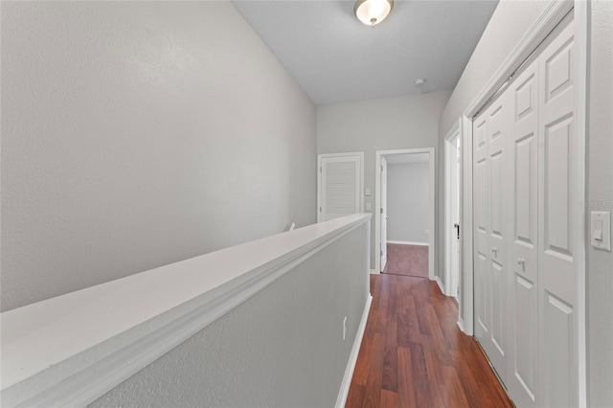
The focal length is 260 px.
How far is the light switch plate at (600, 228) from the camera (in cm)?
83.4
